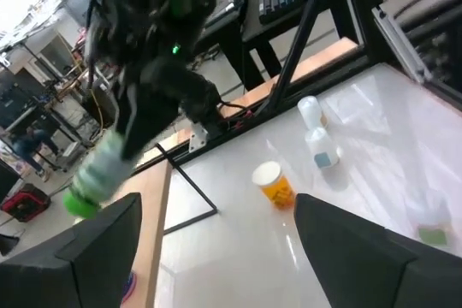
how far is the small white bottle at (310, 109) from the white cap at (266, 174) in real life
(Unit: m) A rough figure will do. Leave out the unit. 0.16
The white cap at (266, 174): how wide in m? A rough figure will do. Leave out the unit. 0.04
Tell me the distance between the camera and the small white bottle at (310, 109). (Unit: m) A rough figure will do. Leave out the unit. 0.47
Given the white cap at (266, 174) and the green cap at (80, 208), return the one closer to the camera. green cap
